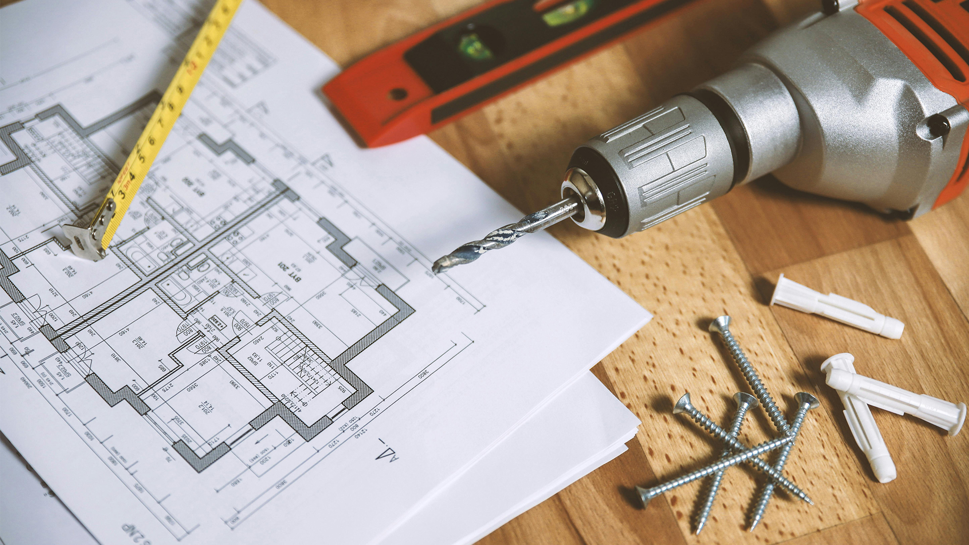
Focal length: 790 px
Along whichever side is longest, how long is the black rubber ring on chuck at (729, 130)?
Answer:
Approx. 3.6 centimetres
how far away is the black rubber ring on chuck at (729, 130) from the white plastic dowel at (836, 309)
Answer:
Approx. 8.7 centimetres
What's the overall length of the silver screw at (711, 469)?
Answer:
Approx. 6.0 centimetres
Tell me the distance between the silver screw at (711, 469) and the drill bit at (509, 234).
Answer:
Approx. 11.4 centimetres
